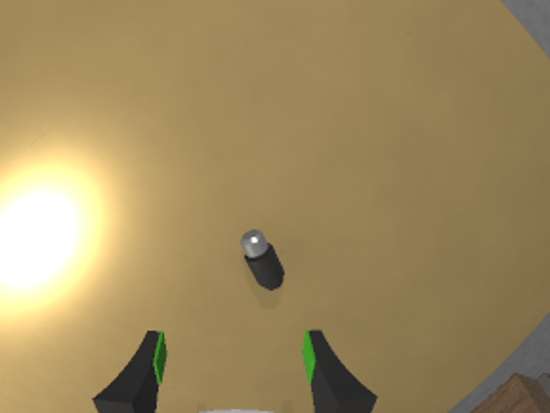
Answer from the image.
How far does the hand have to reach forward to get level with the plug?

2.6 in

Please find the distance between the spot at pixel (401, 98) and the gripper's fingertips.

6.6 in

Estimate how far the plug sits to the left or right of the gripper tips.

0.7 in to the right

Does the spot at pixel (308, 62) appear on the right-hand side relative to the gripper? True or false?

true

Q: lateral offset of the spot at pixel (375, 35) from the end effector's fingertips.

3.2 in to the right

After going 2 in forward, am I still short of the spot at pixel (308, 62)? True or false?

true

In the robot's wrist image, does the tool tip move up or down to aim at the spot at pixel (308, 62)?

up

